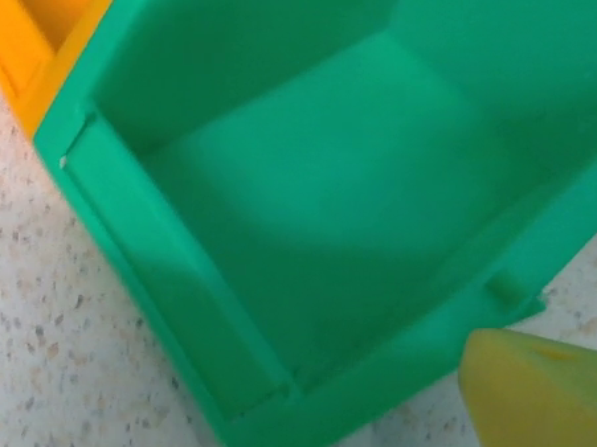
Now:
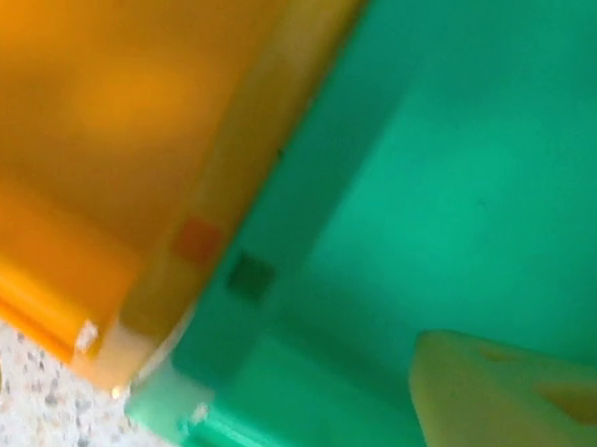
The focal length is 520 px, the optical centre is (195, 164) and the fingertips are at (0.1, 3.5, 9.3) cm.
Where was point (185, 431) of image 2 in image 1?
[61, 164]
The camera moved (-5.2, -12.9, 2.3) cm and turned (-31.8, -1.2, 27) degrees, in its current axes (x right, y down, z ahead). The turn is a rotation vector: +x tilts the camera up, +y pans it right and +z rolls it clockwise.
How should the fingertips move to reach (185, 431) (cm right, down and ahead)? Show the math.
In image 1: (61, 164)
Lens distortion: small
Without the rotation = (61, 164) rotated by (31.8, 1.2, -27) degrees = (-2, -71)
Disparity in y = -71 - 431 = -502 px
Pixels from centre = -71 - 164 = -235 px
Depth = (focal length * move down - pixels from centre * move ahead) / disparity = (520 * (-12.9) - (-235) * 2.3) / (-502) = (-6708 - (-540.5)) / (-502) = -6167.5 / (-502) = 12.3 cm
Right of the camera = (x - centre x) * depth / focal length = (185 - 195) * 12.3 / 520 = -0.2 cm
Down from the camera = (y - centre y) * depth / focal length = (431 - 164) * 12.3 / 520 = 6.3 cm
From the fingertips = (right, down, depth) - fingertips = (-0.2, 6.3, 12.3) - (0.1, 3.5, 9.3) = (-0.3, 2.8, 3.0) cm
If I closed now, would that point be between the fingertips? no
